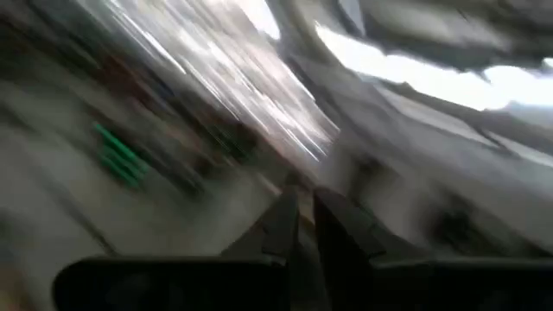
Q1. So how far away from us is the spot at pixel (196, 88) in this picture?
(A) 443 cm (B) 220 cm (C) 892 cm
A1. B

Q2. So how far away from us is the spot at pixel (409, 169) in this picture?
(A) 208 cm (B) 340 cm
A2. A

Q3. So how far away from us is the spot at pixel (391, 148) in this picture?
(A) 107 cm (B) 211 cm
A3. B

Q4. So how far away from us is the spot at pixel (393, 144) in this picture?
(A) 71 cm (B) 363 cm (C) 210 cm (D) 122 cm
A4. C

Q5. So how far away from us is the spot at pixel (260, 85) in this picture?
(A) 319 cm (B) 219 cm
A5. B

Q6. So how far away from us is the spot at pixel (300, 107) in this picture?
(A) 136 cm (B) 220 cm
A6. B

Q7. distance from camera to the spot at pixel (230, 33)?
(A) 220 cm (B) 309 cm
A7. A

